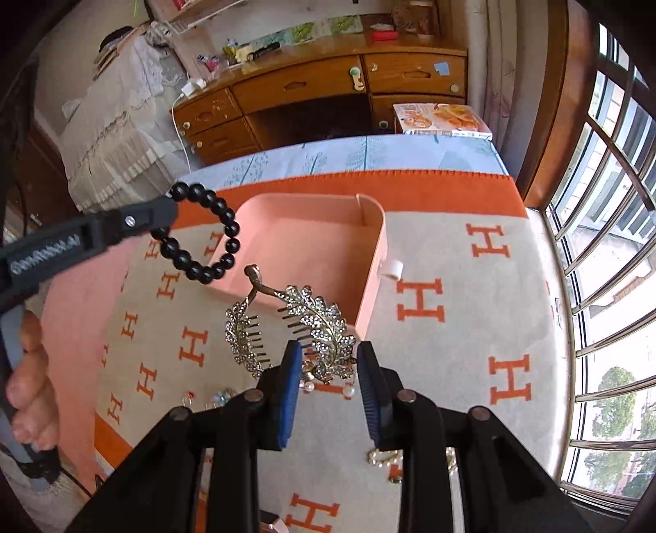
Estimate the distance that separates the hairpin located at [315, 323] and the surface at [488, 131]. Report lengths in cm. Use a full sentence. The 3D distance between the hairpin located at [315, 323] and the surface at [488, 131] comes to 66.0 cm.
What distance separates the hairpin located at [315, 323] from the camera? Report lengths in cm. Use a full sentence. From the viewpoint of this photo, the hairpin located at [315, 323] is 12.9 cm away.
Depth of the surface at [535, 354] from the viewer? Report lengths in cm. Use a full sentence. Relative to the camera, the surface at [535, 354] sits at a depth of 17.3 cm.
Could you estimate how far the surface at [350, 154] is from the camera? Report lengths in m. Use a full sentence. The surface at [350, 154] appears at a camera distance of 0.350 m.
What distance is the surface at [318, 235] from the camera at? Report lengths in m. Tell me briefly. The depth of the surface at [318, 235] is 0.290 m.
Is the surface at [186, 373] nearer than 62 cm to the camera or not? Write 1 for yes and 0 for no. 1
